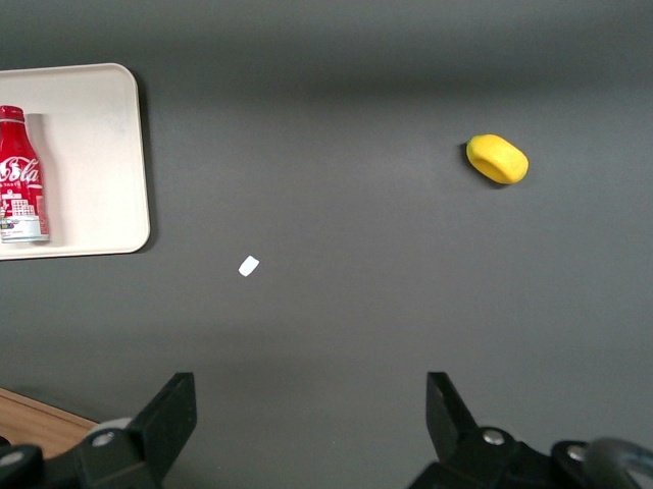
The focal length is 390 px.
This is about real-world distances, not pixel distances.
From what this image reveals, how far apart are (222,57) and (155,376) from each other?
478 millimetres

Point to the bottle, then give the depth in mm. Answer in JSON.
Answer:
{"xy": [20, 173], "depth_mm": 530}

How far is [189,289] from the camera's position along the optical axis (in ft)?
1.890

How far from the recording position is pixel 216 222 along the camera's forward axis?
0.570 meters

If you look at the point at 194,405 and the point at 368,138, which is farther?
the point at 368,138

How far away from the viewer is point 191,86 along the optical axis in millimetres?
560

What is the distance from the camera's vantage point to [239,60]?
0.556 m

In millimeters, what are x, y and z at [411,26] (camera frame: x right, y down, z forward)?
(113, -307, 549)

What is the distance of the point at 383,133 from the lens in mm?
558

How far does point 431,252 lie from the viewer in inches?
22.28

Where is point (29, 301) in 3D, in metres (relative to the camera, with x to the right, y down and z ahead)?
(-0.452, 0.084, 0.582)

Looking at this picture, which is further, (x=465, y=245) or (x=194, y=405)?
(x=465, y=245)

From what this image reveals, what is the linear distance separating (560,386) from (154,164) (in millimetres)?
678

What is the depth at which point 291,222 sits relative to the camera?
56.8cm

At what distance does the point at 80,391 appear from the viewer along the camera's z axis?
1.926ft

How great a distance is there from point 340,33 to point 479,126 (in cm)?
23.7

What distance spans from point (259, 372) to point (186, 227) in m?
0.239
